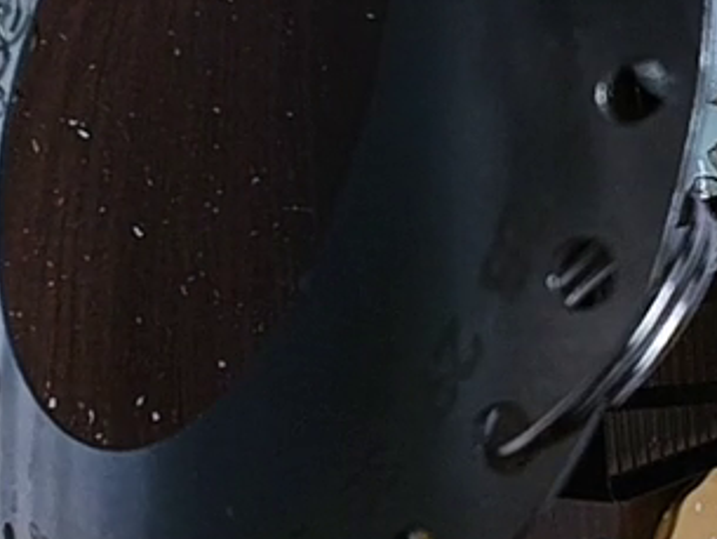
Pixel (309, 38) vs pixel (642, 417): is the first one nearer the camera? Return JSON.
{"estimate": true}

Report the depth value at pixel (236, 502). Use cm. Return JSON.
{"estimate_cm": 6.9}

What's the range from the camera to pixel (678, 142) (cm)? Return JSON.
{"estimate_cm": 4.3}

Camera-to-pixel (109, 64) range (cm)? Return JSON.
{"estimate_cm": 35.4}

